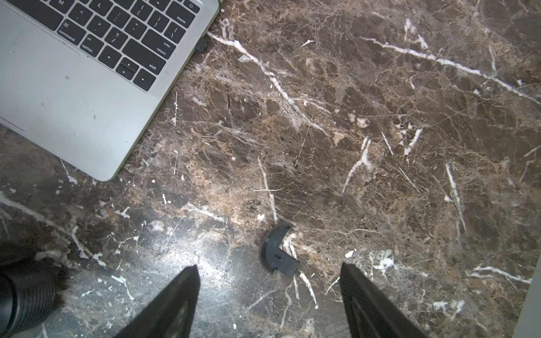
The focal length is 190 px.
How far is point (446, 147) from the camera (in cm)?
24.1
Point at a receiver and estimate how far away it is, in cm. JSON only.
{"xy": [202, 45], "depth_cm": 19.8}
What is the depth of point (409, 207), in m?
0.232
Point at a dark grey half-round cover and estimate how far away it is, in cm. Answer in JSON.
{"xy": [278, 252], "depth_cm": 21.0}
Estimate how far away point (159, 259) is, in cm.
19.6
